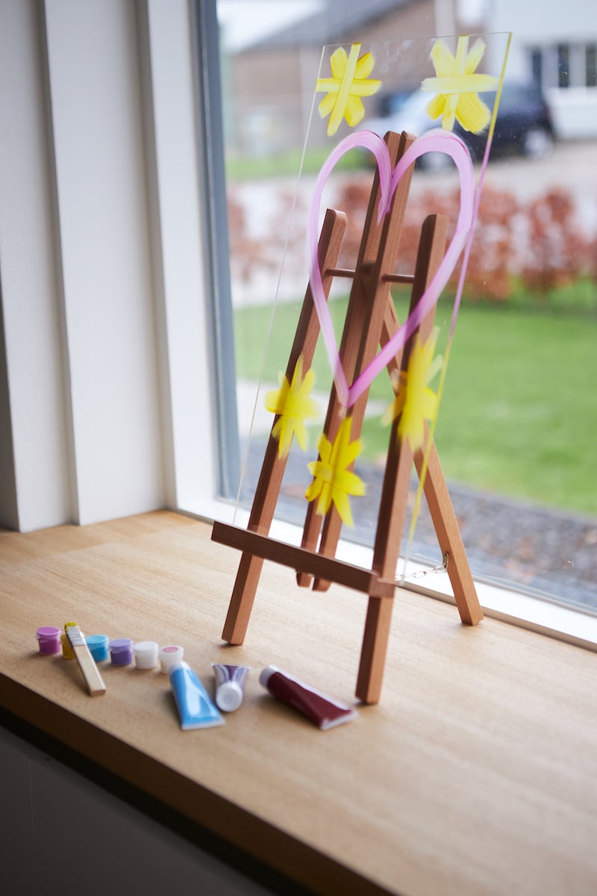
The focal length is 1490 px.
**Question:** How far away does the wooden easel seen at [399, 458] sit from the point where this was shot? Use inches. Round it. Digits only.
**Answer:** 40

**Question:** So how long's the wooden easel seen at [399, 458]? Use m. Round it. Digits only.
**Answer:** 0.40

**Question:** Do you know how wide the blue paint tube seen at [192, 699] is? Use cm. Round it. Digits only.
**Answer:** 2

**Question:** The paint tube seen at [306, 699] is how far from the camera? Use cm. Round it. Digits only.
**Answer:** 103

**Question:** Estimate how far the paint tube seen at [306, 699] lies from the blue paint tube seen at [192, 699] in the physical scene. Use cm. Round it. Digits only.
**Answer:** 8

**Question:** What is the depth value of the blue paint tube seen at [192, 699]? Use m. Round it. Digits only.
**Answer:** 1.03

